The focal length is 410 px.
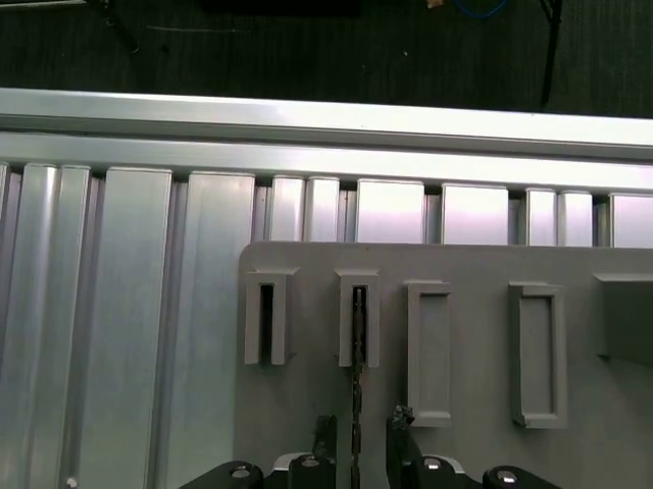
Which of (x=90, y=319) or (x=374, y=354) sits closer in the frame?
(x=374, y=354)

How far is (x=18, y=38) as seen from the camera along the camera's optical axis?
1.01m

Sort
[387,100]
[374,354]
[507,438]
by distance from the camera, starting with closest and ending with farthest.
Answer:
[374,354]
[507,438]
[387,100]

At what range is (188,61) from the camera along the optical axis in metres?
0.98

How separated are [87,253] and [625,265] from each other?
0.24 metres

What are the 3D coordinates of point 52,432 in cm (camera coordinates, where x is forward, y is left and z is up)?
(17.9, 12.2, -8.2)

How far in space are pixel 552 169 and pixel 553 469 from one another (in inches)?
5.27

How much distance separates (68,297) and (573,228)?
234 mm

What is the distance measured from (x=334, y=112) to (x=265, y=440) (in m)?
0.15

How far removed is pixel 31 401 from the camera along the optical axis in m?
0.18

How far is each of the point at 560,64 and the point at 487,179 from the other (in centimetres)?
105.6

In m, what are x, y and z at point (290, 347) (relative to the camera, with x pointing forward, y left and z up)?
(0.169, 0.015, -0.041)

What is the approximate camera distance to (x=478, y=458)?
17.3 cm

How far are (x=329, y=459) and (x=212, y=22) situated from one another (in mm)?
1104

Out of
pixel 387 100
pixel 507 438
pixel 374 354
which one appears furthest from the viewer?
pixel 387 100

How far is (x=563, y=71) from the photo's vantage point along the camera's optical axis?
1000 millimetres

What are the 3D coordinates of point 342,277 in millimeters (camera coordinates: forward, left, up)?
(158, -7, -11)

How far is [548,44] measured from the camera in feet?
3.23

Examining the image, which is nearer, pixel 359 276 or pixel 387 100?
pixel 359 276

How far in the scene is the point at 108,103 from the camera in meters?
0.18

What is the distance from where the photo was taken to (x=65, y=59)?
1.01 m

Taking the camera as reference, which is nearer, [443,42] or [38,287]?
[38,287]

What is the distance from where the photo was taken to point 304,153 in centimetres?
18.7
